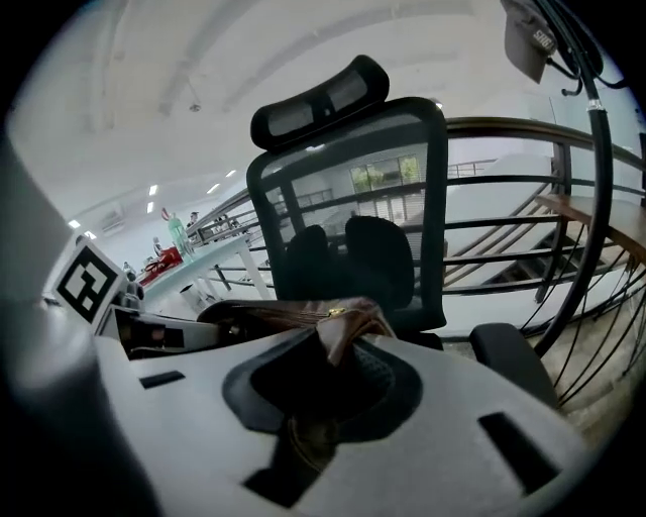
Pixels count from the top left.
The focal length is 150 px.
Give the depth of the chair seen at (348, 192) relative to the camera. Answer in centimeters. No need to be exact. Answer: 31cm.
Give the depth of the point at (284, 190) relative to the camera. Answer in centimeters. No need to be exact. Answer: 37cm.
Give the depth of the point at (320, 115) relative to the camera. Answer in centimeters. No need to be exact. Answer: 29cm.
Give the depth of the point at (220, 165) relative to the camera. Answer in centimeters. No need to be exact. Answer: 333cm.
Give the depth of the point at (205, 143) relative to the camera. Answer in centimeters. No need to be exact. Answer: 249cm.
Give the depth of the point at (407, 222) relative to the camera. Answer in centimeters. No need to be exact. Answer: 27cm.
